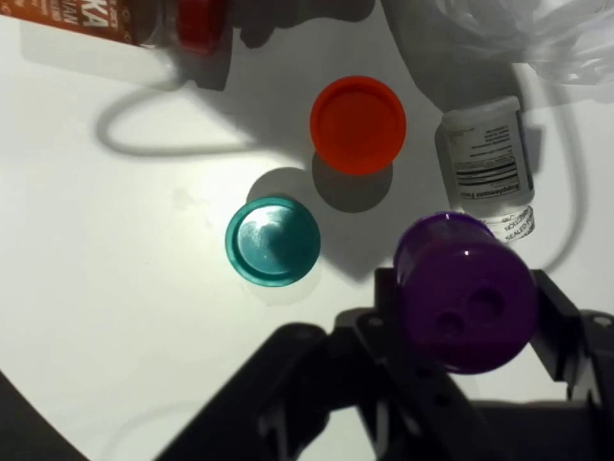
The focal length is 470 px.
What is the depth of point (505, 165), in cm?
26.9
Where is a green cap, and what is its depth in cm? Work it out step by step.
Location: (272, 232)
Edge pixels: (225, 241), (320, 241)
Apparent size = 320 - 225 = 95 px
Physical size ≈ 5.0 cm
Distance from the camera = focal length · physical size / apparent size = 470 · 5.0 / 95 = 24.7 cm
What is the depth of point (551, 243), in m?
0.341
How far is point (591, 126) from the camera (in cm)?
32.4
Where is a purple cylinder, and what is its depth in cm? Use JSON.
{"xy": [465, 282], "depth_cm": 14.4}
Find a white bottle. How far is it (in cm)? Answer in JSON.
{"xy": [483, 127], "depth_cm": 26.3}
